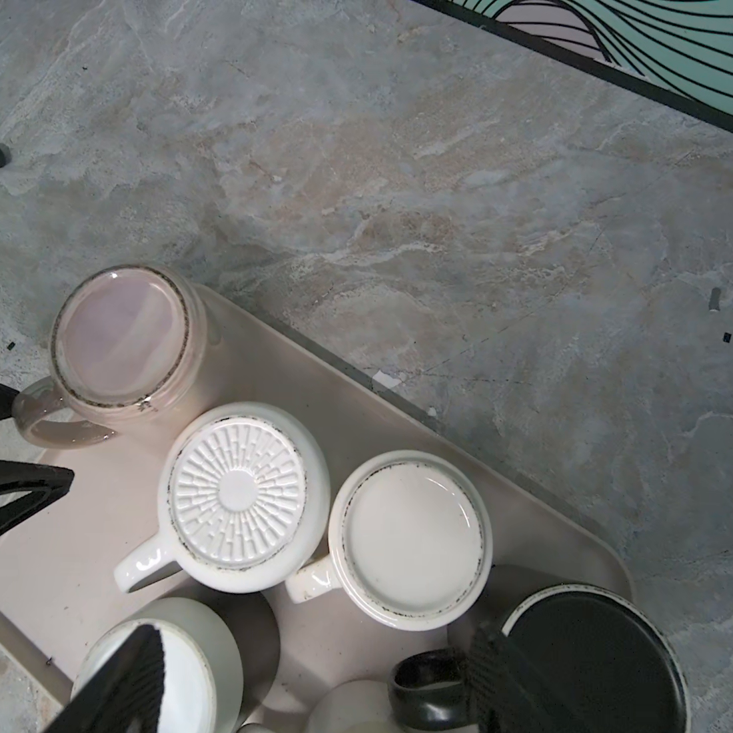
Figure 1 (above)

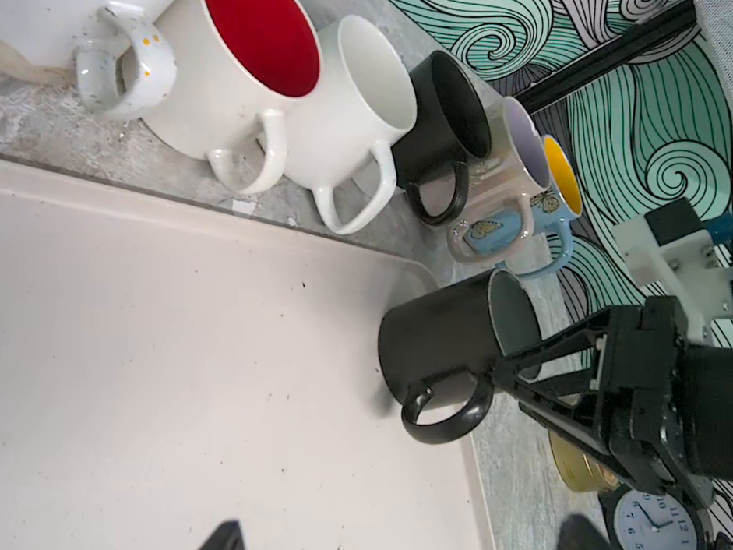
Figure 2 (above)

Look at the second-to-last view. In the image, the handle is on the left.
